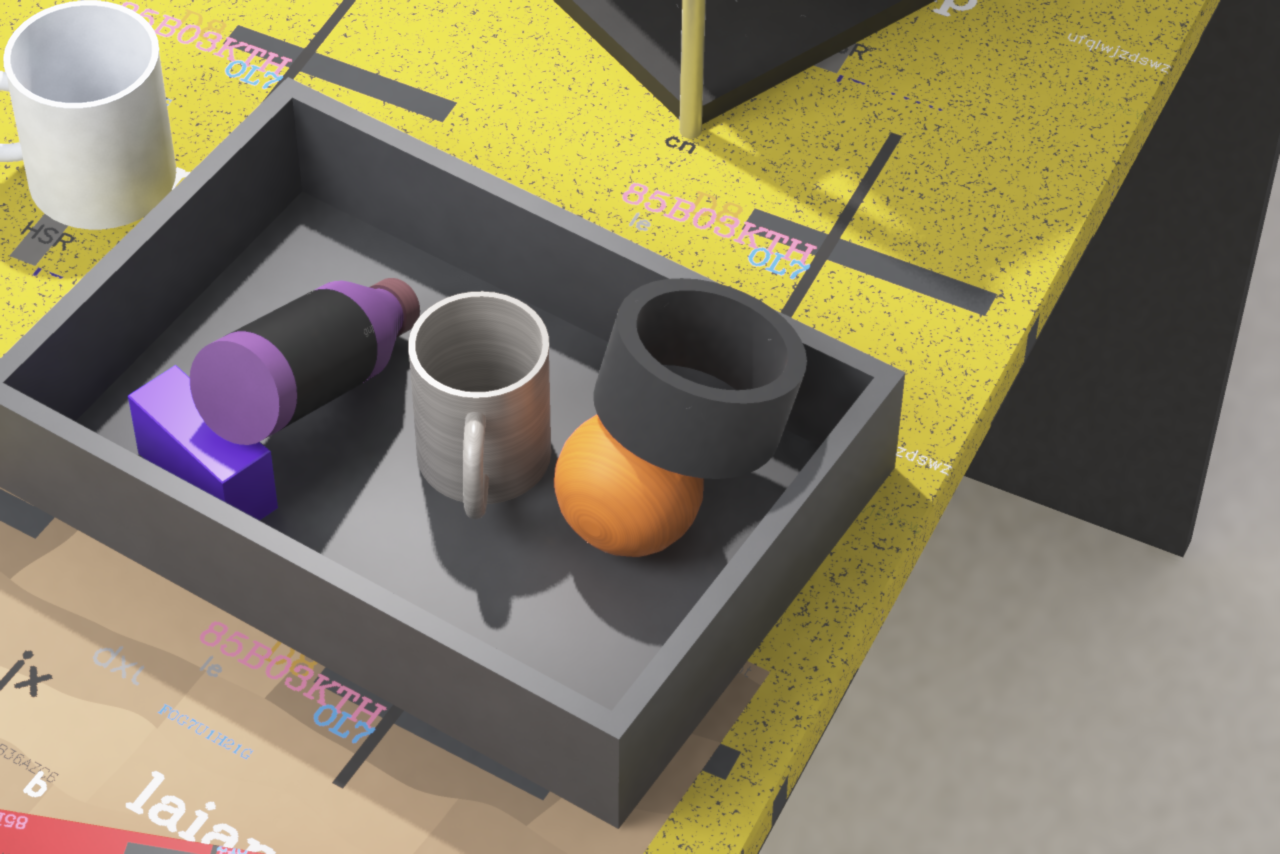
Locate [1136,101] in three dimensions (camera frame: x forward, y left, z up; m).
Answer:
(1.816, -0.281, 0.184)

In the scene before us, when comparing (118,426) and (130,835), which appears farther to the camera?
(118,426)

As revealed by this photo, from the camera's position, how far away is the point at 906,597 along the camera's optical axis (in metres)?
2.650

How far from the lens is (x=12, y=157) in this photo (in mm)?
1749

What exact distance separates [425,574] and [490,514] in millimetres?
49

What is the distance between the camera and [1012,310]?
1.714m

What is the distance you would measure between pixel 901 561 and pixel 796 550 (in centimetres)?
7.5

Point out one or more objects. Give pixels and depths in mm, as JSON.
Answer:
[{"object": "bottle", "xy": [299, 357], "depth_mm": 1572}]

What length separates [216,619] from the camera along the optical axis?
5.185 feet

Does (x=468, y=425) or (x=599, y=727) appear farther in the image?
(x=468, y=425)

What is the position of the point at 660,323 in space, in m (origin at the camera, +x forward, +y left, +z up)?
(1.586, -0.010, 0.051)

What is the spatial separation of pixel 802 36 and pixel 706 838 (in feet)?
1.738

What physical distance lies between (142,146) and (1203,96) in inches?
35.13

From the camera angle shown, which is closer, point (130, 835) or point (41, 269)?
point (130, 835)

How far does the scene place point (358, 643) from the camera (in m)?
1.526

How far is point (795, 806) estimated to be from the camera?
2519 mm

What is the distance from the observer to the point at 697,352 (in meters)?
1.605

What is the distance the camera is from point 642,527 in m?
1.557
